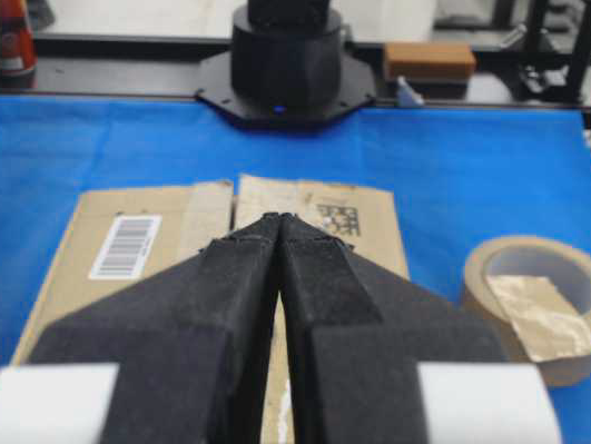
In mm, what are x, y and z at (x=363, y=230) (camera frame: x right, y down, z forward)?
(41, 5, 435)

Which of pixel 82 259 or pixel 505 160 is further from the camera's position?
pixel 505 160

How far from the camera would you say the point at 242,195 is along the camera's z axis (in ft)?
1.475

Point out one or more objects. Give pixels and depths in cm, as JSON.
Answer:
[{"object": "red can", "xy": [6, 22], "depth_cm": 86.1}, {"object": "box", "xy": [143, 247], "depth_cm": 41.2}]

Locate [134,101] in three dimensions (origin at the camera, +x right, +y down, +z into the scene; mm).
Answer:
(-186, -139, 809)

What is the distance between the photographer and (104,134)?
2.487 feet

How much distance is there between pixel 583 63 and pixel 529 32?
0.118 metres

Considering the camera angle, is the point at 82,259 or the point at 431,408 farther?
the point at 82,259

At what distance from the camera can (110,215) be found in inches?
17.31

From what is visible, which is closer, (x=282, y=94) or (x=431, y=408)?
(x=431, y=408)

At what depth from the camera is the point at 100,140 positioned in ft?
2.450

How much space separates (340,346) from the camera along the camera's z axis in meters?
0.070

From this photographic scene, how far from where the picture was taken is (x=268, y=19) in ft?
2.537

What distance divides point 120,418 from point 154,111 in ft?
2.505

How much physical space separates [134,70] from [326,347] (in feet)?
2.941

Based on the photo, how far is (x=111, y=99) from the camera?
81.3cm

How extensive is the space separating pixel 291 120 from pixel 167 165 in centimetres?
14.8

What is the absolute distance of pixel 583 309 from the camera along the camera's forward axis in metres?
0.505
